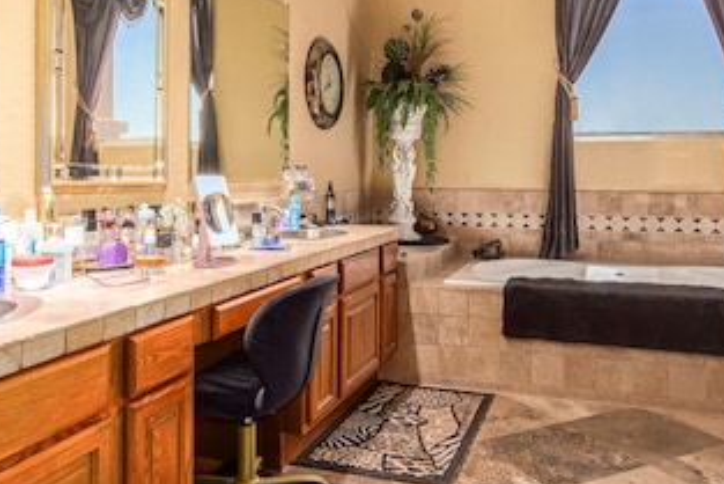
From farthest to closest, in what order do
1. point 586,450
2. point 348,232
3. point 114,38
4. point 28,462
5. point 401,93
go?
point 401,93 > point 348,232 > point 586,450 > point 114,38 > point 28,462

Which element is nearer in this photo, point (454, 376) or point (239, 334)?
point (239, 334)

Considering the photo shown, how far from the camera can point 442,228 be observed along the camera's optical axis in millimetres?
4759

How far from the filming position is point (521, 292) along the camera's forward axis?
3454 mm

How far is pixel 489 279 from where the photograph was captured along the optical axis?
155 inches

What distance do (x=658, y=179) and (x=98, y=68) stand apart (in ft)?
11.2

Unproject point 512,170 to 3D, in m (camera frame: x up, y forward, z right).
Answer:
(0.49, 4.57, 1.01)

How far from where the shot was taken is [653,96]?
14.0 ft

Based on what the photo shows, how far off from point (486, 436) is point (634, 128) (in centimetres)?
237

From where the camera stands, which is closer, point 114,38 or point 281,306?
point 281,306

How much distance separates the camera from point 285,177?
3545 millimetres

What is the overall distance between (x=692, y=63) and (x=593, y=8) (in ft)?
2.32

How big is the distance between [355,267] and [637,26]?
268 cm

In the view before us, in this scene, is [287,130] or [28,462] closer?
[28,462]

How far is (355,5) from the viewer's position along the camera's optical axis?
4583mm

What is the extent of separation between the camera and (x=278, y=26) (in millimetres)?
3502

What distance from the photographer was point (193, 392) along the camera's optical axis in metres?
1.88

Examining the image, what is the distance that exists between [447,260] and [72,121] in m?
2.74

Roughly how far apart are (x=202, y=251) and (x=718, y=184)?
3.34 metres

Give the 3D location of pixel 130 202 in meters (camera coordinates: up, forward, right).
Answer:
(0.15, 2.48, -0.83)

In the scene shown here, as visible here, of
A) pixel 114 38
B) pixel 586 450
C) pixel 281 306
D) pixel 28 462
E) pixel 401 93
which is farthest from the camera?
pixel 401 93

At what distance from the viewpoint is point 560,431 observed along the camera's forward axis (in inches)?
120

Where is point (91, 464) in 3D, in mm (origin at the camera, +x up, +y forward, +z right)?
(-460, 1510, -569)
